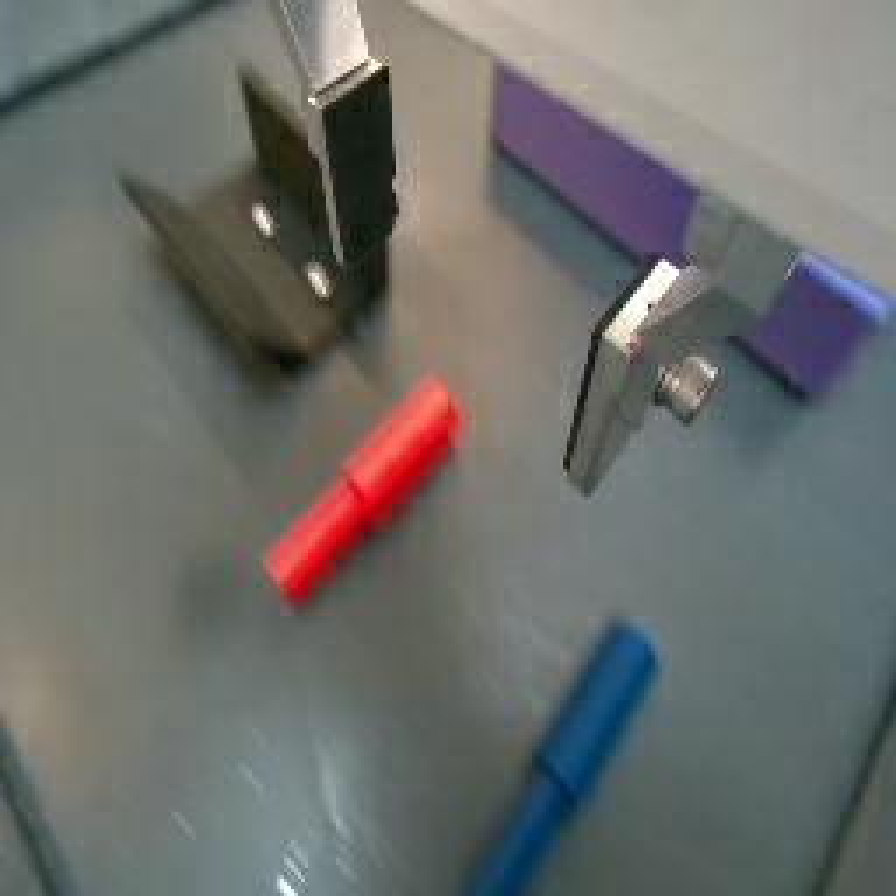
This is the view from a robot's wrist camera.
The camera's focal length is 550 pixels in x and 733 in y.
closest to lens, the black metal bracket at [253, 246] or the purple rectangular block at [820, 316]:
The purple rectangular block
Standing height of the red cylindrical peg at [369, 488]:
2.1 cm
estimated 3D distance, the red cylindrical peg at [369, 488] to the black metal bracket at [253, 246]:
14.4 cm
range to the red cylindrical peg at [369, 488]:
23.7 cm
